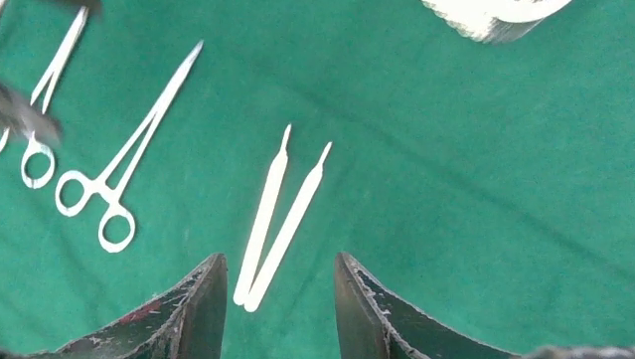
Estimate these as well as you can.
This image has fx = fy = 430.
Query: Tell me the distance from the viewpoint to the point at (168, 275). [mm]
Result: 301
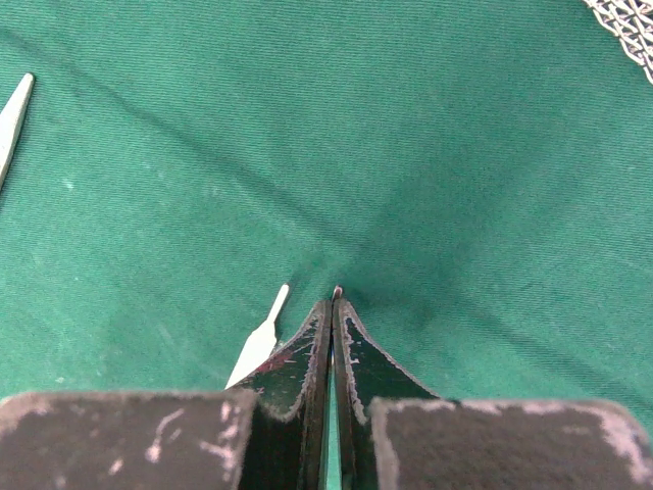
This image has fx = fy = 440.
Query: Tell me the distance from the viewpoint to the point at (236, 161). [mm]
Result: 139
